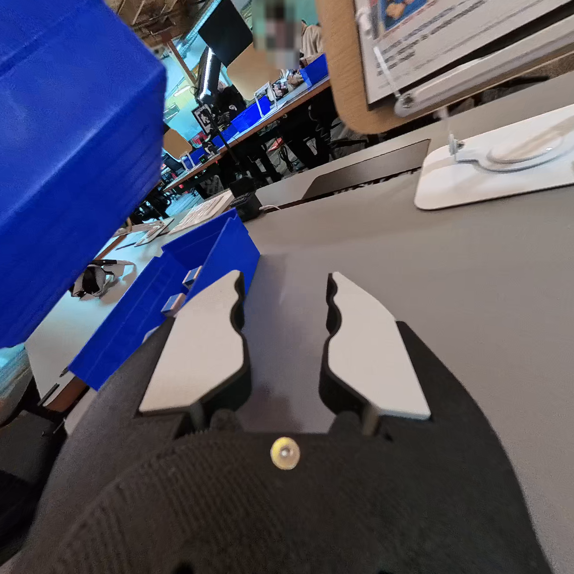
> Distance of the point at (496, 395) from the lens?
16.8 cm
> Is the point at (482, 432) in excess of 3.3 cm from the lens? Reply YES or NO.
YES
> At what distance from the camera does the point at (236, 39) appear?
149.0 cm
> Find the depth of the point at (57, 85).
15.3 cm
